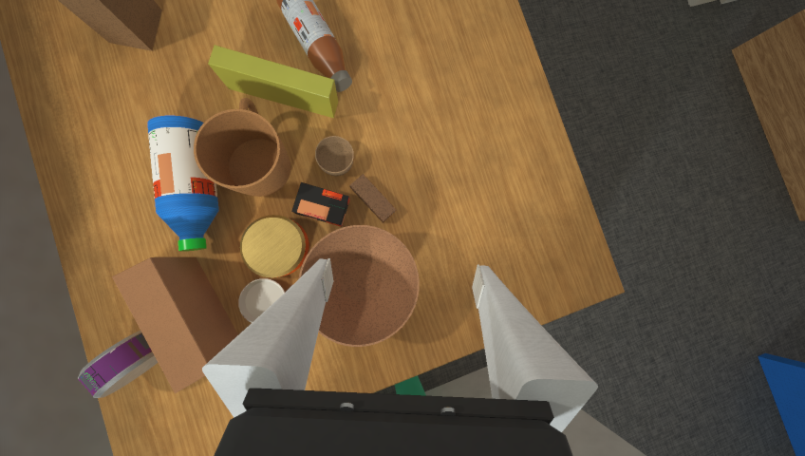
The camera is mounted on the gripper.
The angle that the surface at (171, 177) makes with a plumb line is 87°.
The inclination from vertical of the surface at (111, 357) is 69°.
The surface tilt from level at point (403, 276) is 58°.
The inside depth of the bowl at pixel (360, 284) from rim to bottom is 74 mm.
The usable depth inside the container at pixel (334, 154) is 19 mm.
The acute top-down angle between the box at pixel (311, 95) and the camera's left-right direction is 13°.
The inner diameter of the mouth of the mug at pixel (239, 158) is 94 mm.
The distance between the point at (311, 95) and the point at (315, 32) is 96 mm.
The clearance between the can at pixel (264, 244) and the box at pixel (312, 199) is 10 mm.
